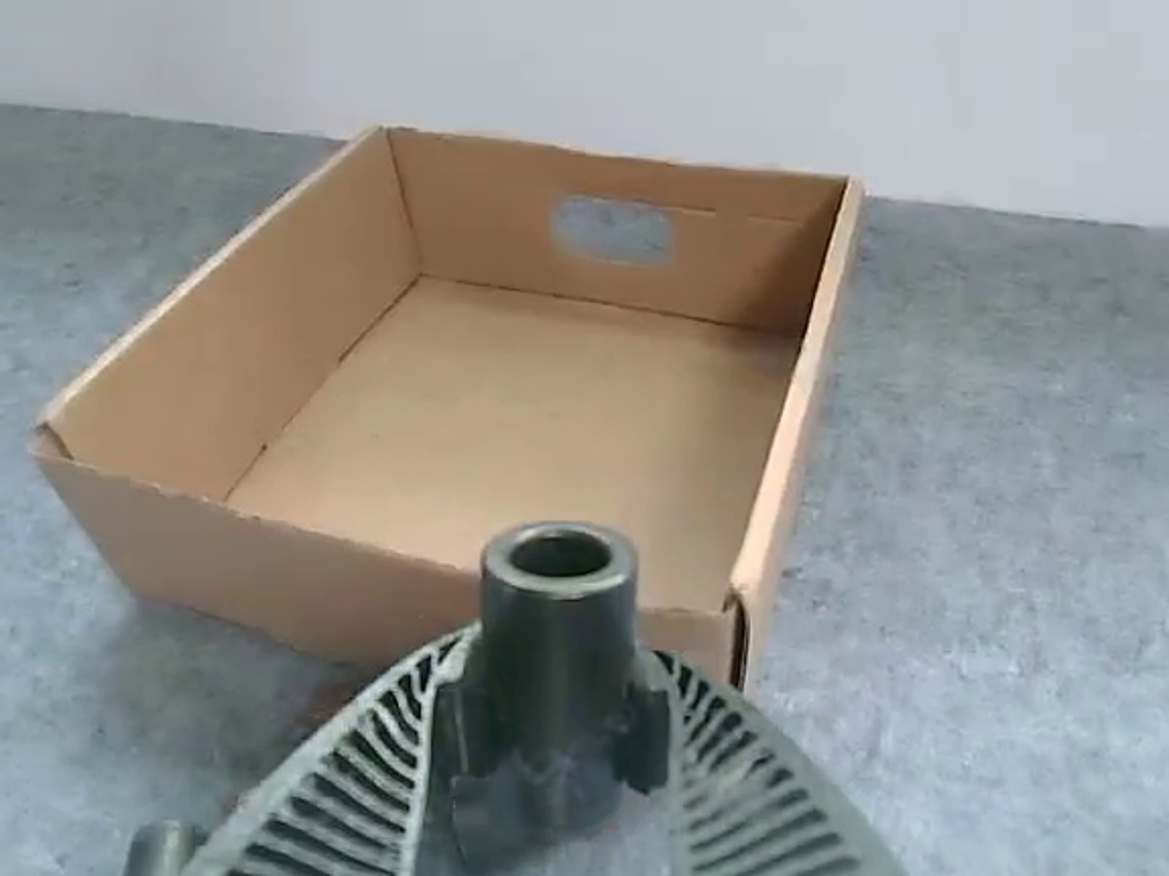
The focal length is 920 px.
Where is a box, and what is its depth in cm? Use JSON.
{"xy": [226, 356], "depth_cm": 28.9}
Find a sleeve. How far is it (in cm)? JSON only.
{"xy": [554, 612], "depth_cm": 10.3}
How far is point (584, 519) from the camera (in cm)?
30.1
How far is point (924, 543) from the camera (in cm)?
28.9
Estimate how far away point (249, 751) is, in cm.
24.7
